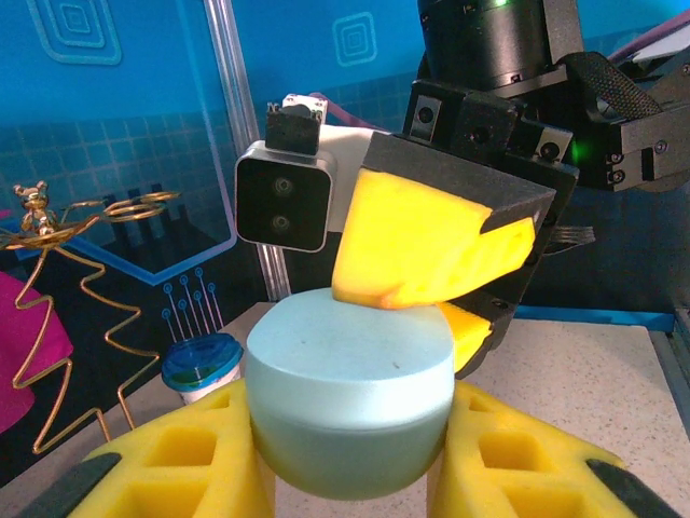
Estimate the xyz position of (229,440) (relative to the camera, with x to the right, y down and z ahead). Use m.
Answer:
(-0.018, 0.029, 0.066)

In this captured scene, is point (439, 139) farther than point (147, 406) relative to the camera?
No

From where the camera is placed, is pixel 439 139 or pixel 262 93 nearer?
pixel 439 139

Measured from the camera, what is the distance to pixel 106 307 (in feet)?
2.006

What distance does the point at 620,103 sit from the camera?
19.2cm

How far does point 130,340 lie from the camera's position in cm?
64.8

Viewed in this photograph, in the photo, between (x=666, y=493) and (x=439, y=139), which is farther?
(x=666, y=493)

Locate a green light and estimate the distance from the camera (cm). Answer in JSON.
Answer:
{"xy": [583, 148], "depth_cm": 20.8}

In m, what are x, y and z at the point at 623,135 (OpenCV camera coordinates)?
(0.126, -0.055, 0.187)

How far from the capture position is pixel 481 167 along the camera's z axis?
11.9 centimetres

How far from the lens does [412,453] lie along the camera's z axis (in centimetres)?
6.8

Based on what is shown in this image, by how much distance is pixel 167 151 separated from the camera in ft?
2.307

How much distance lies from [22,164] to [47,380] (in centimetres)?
27.5

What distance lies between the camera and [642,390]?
19.00 inches

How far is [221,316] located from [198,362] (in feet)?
1.098

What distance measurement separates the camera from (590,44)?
577 mm

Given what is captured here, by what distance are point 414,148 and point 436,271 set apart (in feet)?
0.156

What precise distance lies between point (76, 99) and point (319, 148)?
553mm
